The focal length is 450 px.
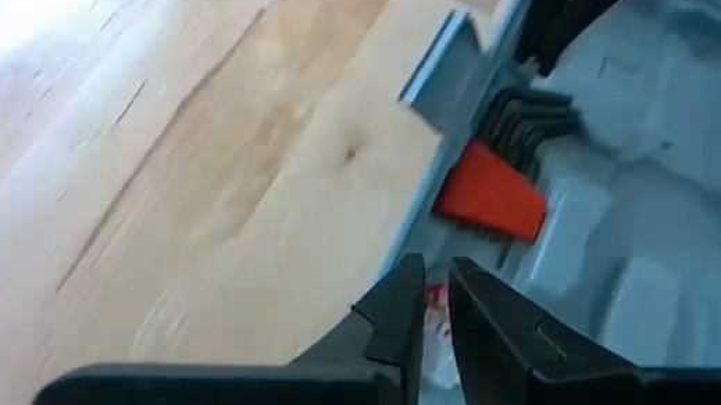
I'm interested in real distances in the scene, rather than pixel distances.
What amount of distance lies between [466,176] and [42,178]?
0.544 ft

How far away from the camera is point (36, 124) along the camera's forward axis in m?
0.192

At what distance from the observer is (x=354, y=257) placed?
170 mm

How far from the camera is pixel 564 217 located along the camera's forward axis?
6.47 inches

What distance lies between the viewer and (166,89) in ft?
0.636

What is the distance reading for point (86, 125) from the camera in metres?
0.190

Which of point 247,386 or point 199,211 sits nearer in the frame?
point 247,386

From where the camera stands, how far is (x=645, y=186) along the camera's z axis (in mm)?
173

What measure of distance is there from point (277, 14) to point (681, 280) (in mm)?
200

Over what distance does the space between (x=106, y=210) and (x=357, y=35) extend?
0.411 ft

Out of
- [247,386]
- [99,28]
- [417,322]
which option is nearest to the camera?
[247,386]

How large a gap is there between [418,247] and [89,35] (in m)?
0.170

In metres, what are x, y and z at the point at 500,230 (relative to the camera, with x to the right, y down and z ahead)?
(0.052, 0.011, 0.164)

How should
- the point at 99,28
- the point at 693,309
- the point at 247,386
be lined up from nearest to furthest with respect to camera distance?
the point at 247,386 < the point at 693,309 < the point at 99,28

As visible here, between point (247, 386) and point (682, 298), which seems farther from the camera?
point (682, 298)

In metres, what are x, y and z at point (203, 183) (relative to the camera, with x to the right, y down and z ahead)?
(-0.061, -0.007, 0.181)

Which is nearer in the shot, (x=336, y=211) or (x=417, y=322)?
(x=417, y=322)

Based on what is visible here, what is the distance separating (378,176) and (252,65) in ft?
0.244

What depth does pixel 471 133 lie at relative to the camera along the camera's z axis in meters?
0.172

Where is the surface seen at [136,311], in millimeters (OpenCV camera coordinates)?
(-80, 39, 168)

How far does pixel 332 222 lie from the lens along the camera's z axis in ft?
0.571

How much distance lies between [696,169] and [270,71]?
183 millimetres

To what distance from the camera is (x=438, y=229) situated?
168mm
